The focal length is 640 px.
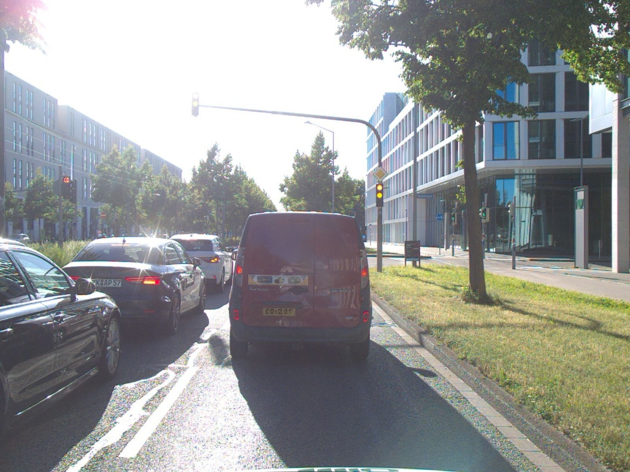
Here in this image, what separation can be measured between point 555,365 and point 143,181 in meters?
74.7

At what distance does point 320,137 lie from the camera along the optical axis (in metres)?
68.8

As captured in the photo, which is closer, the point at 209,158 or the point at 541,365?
the point at 541,365

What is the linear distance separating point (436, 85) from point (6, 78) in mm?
12580

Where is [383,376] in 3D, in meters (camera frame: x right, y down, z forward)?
(0.76, 1.49, 7.08)

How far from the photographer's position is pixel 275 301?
7408mm

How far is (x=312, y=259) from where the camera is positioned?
24.9ft

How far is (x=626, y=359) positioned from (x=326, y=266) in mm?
3651

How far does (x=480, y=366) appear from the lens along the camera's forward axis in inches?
281

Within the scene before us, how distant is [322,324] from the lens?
7.45 m

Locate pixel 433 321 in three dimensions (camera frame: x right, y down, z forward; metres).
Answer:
(1.92, 1.32, 10.29)

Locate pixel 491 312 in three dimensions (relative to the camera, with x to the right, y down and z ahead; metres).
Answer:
(3.23, 1.34, 11.66)

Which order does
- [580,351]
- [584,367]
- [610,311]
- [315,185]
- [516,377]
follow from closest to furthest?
[516,377], [584,367], [580,351], [610,311], [315,185]

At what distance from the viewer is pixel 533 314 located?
11.4 m

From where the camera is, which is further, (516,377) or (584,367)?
(584,367)

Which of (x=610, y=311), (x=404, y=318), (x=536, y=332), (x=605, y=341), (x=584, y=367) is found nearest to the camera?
(x=584, y=367)

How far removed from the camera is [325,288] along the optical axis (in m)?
7.46

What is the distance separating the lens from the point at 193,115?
23154mm

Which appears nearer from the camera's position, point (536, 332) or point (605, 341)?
point (605, 341)

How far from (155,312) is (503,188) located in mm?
48794

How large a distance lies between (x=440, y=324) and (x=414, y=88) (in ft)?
23.4

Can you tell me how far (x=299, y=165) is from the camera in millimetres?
67884

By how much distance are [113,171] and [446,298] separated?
6097 cm
